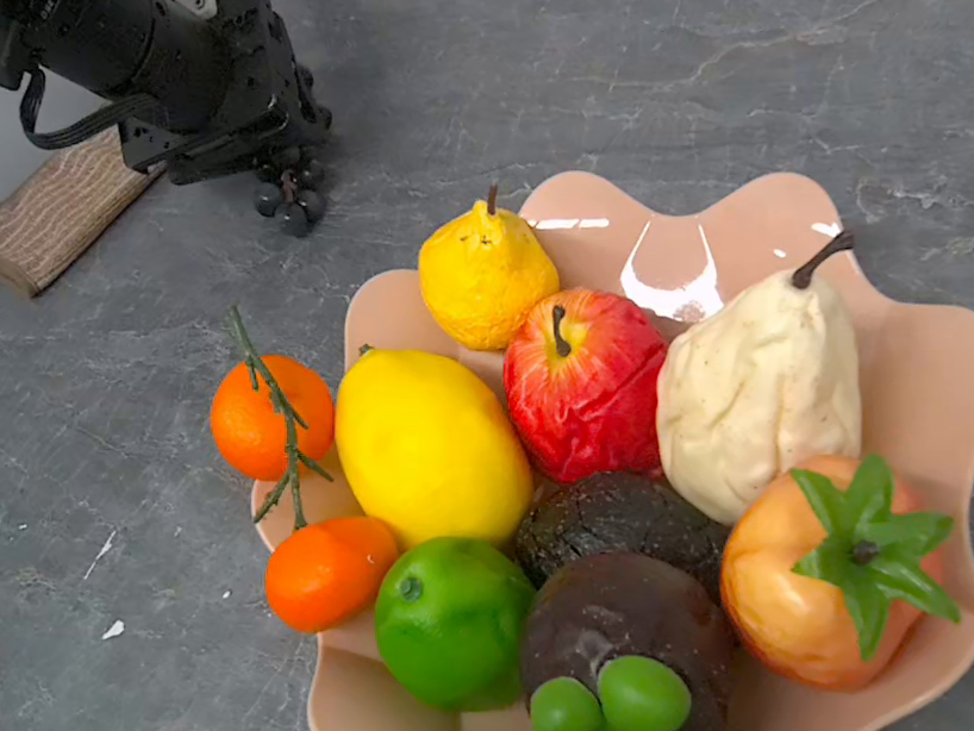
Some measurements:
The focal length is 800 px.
Suppose the avocado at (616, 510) was accidentally set down in the green calyx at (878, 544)'s spot. To return it, should it go right or left in this view? left
If the small yellow fruit at (488, 272) is dragged toward the green calyx, which side of the small yellow fruit at (488, 272) trails, left or right? left
Would it be accurate to say the small yellow fruit at (488, 272) is farther from the camera than the green calyx? yes
